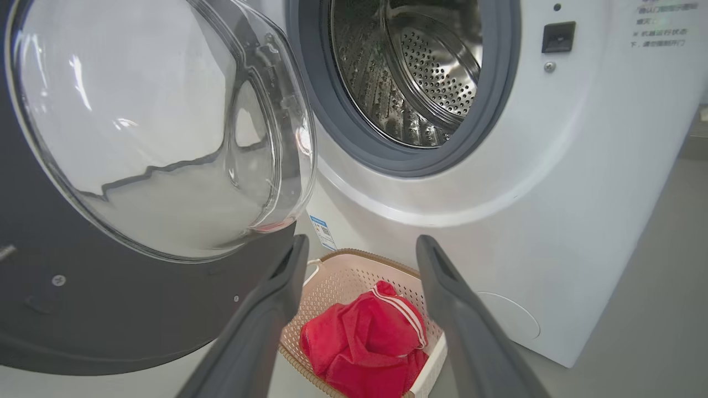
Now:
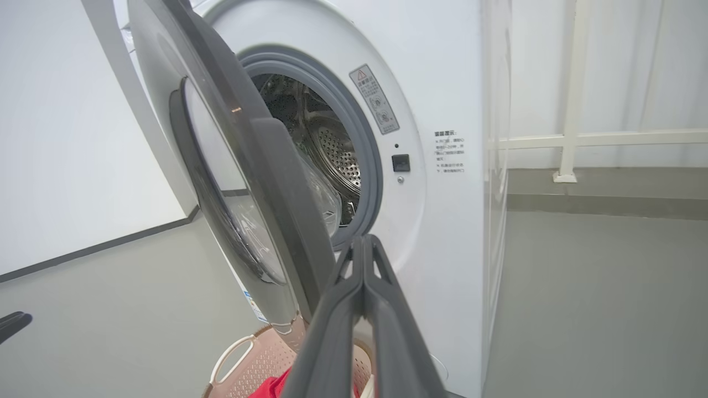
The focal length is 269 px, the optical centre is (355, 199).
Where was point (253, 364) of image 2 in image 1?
[319, 286]
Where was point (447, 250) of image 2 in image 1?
[605, 178]
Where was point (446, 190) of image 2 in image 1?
[639, 78]
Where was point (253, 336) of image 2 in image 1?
[319, 260]
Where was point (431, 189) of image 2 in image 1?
[608, 78]
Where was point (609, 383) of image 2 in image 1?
out of view
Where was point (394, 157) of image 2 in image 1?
[548, 27]
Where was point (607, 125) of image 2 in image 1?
out of view
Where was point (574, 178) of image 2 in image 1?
out of view
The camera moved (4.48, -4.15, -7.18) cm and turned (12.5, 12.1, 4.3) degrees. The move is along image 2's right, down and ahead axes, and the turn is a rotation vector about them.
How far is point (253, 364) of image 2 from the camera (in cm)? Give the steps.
In image 1: (319, 286)
Lens distortion: small
With the camera's turn undone = (319, 286) rotated by (-12.5, -12.1, -4.3) degrees = (261, 370)
Parallax in x = 261 - 253 = 8 px, too small to triangulate
Estimated depth ~ 51.6 cm
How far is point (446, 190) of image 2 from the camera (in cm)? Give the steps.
In image 1: (639, 78)
Lens distortion: too large to triangulate
Estimated depth ~ 29.2 cm
